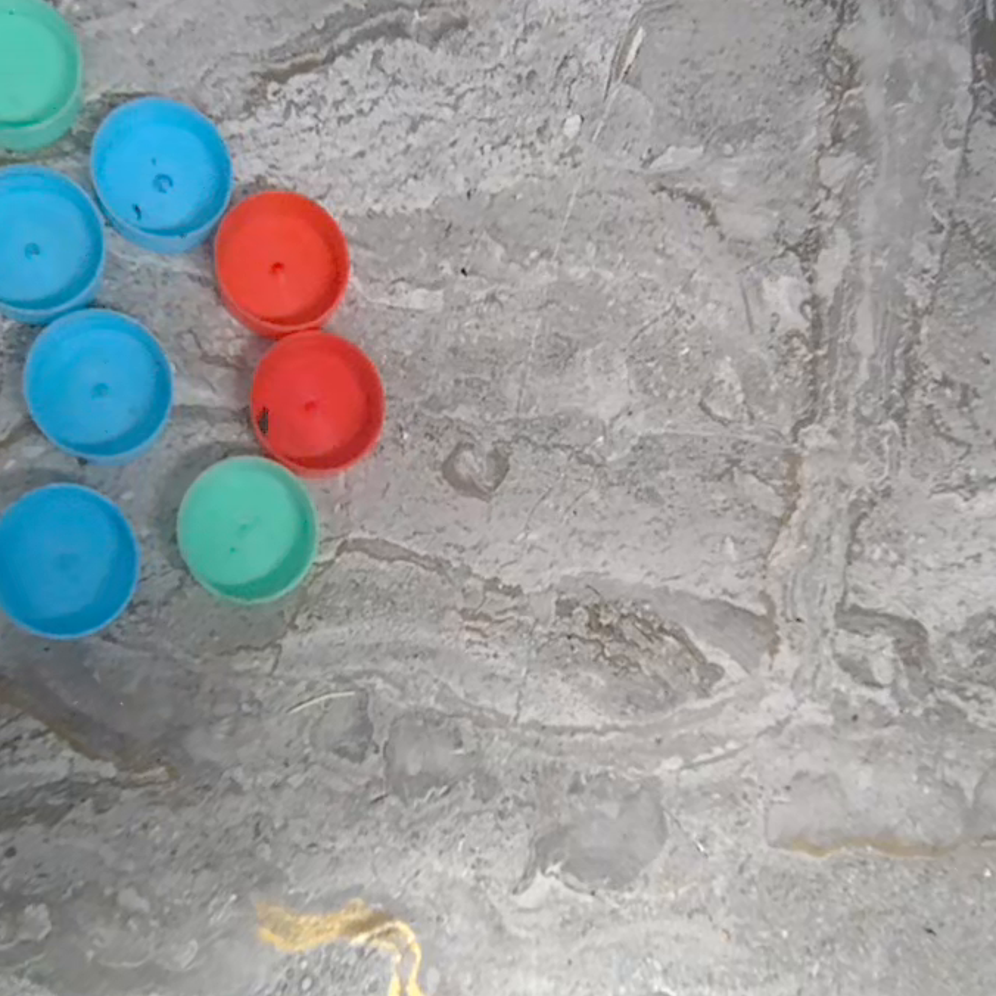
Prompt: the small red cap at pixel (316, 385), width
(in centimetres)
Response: 2.6 centimeters

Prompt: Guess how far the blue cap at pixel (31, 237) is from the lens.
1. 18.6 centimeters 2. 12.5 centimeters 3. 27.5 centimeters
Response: 1. 18.6 centimeters

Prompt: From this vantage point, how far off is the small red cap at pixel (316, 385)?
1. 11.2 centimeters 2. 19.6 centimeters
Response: 2. 19.6 centimeters

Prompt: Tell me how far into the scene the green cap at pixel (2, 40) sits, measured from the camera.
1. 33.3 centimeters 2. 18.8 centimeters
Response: 2. 18.8 centimeters

